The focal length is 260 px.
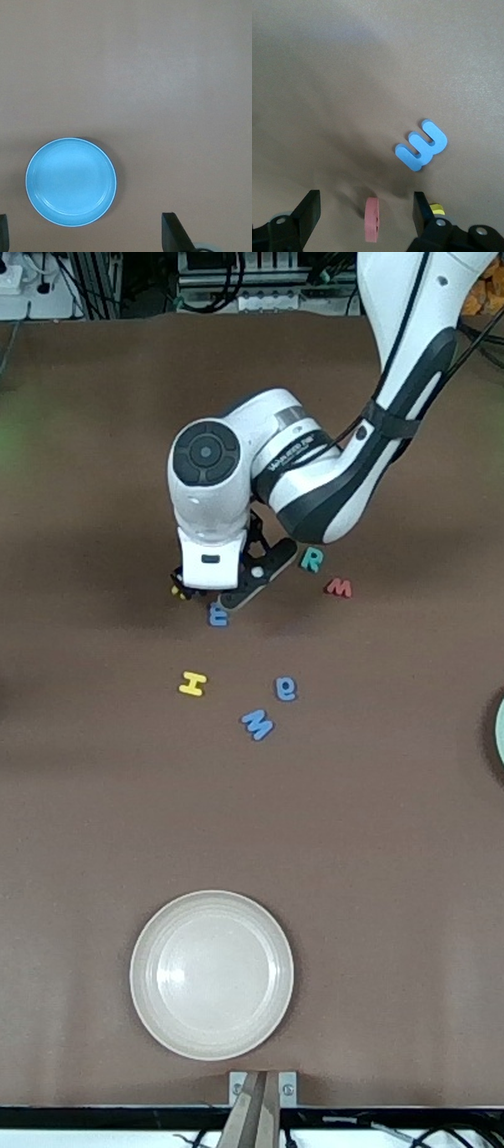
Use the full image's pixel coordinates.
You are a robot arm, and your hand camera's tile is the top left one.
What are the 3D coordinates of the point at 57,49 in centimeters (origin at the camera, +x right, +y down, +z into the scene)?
(-15.1, -16.7, 55.7)

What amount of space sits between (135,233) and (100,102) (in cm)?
30.7

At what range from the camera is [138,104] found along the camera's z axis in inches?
22.62

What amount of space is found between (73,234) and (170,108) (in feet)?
1.184

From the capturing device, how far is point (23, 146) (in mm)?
572

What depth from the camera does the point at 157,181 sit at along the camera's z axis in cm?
59.0

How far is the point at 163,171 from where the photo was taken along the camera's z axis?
0.589 metres

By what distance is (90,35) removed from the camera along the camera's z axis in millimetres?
558

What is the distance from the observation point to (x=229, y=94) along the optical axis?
580 millimetres

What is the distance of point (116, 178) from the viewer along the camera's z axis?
586mm

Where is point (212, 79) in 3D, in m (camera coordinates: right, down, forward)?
(0.184, -0.099, 0.576)

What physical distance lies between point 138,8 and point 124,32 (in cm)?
5.8

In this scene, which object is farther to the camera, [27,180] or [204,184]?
[204,184]

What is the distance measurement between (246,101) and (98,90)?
31.9 cm

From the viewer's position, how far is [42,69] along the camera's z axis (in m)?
0.560
